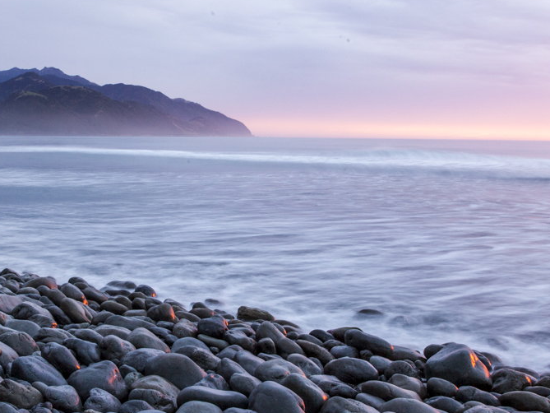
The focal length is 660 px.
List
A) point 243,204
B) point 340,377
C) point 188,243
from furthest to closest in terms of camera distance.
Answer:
1. point 243,204
2. point 188,243
3. point 340,377

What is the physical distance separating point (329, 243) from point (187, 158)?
2117 inches

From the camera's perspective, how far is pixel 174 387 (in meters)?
5.18

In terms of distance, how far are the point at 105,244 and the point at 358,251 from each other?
568 centimetres

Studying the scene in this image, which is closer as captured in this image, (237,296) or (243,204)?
(237,296)

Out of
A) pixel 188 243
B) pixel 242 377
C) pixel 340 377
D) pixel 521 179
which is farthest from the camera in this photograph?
pixel 521 179

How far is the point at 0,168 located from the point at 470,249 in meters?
35.6

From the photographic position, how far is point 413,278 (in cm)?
1205

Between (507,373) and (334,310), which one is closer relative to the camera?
(507,373)

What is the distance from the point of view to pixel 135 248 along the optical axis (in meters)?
14.3

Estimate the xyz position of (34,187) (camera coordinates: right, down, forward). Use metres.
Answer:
(-10.90, -0.82, 28.89)

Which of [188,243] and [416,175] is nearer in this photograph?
[188,243]

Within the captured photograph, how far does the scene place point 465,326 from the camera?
919 centimetres

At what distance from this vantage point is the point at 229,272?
12066 millimetres

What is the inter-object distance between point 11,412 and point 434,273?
9.62 m

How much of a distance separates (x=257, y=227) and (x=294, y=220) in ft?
7.18

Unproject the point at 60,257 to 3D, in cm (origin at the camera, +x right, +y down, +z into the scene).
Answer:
(-435, 105, 1294)

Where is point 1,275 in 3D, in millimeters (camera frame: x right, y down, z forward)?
(-4114, 1036, 9525)

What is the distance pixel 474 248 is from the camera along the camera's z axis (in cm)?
1552

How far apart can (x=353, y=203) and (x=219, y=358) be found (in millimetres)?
19683

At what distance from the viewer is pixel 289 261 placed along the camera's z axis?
13.3m

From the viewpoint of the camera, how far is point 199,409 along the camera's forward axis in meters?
4.73

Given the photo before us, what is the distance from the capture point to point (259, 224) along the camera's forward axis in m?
18.7
